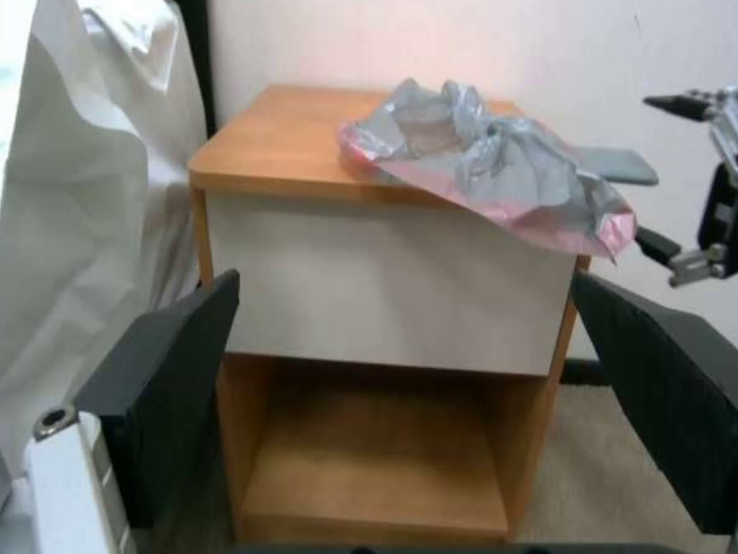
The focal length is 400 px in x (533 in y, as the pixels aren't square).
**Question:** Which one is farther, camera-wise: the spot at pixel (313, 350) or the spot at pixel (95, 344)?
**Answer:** The spot at pixel (313, 350)

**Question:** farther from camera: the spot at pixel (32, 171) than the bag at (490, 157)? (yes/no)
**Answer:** No

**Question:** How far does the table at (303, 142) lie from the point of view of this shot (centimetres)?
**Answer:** 42.6 cm

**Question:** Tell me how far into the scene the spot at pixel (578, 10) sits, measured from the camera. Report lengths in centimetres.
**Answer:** 59.5 cm

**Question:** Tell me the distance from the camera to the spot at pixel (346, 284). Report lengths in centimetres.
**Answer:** 40.1 cm

